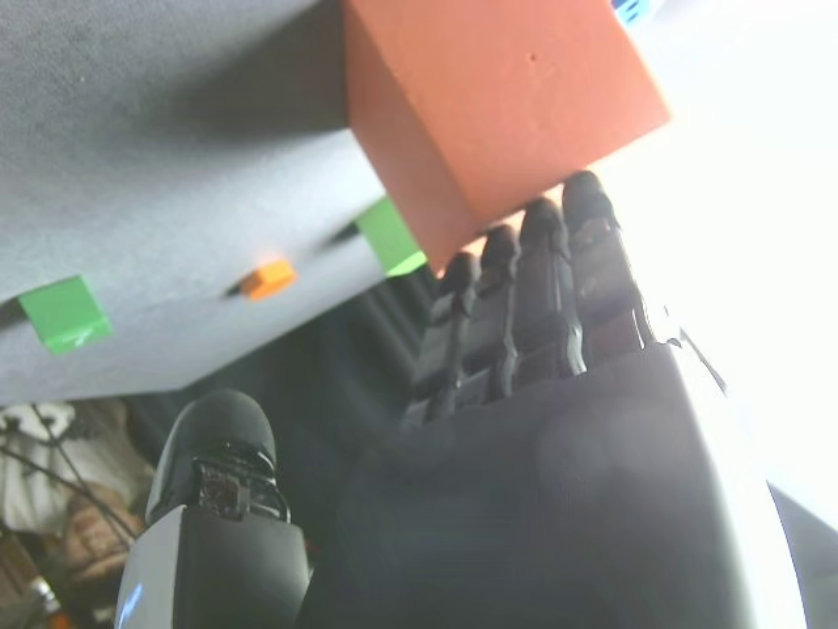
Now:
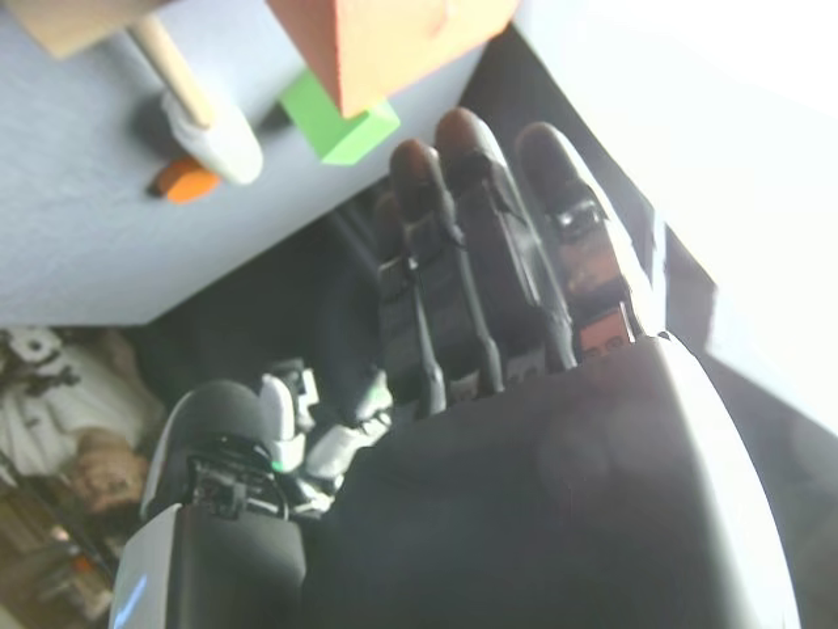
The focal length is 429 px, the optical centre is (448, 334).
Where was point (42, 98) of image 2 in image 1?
[183, 238]
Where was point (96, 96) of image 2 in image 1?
[222, 232]
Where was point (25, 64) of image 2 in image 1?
[181, 218]
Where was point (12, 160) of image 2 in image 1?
[140, 279]
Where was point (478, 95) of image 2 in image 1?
hidden
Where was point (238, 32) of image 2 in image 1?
[341, 182]
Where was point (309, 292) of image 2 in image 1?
[337, 365]
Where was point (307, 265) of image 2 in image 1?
[337, 339]
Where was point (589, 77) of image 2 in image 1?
[615, 202]
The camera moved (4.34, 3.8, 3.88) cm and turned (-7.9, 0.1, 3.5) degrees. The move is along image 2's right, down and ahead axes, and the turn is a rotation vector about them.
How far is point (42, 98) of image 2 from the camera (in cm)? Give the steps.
In image 1: (183, 238)
Lens distortion: too large to triangulate
Depth ≈ 22.0 cm
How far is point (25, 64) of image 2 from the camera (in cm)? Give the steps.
In image 1: (181, 218)
Lens distortion: too large to triangulate
Depth ≈ 19.7 cm
